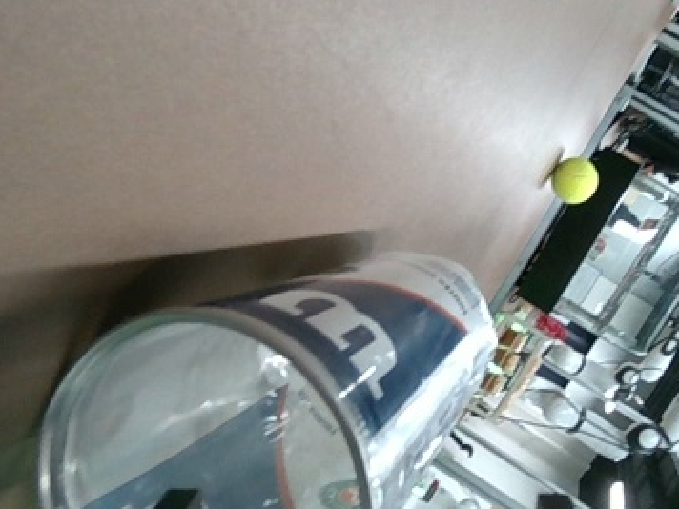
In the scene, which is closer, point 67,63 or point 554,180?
point 67,63

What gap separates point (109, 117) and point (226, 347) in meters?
0.09

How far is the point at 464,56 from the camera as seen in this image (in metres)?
0.30

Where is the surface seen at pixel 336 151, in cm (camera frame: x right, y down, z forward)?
(0.0, -3.2, 23.0)

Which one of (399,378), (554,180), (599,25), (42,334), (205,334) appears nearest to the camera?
(42,334)

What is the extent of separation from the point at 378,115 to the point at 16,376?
0.14 metres

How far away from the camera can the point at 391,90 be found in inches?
9.61

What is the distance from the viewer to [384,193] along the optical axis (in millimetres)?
305

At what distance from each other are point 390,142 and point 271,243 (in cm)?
7.3

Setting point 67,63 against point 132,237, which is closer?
point 67,63

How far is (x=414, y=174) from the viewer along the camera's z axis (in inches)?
13.22

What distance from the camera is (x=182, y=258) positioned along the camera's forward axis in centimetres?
17.9

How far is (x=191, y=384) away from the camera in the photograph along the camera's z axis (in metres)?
0.20

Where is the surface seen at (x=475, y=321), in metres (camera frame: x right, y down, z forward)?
(0.046, 0.022, 0.242)

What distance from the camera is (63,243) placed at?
0.14m

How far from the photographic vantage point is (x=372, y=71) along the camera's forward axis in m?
0.22

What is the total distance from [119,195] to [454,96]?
20.8cm

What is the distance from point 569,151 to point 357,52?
39.09 inches

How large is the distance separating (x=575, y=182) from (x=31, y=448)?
0.95m

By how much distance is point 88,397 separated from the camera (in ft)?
0.54

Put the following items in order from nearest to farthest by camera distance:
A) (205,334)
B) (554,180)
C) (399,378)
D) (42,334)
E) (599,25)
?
1. (42,334)
2. (399,378)
3. (205,334)
4. (599,25)
5. (554,180)

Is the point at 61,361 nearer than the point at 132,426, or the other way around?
the point at 61,361

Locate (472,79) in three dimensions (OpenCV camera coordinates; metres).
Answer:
(0.060, -0.079, 0.332)
